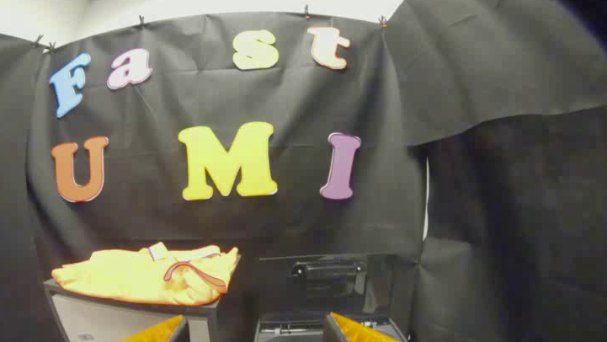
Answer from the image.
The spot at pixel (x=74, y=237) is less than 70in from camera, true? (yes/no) Yes.
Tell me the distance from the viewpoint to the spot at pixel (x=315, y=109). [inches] Maybe 41.9in.
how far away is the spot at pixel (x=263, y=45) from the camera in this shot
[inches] 41.2in, roughly.
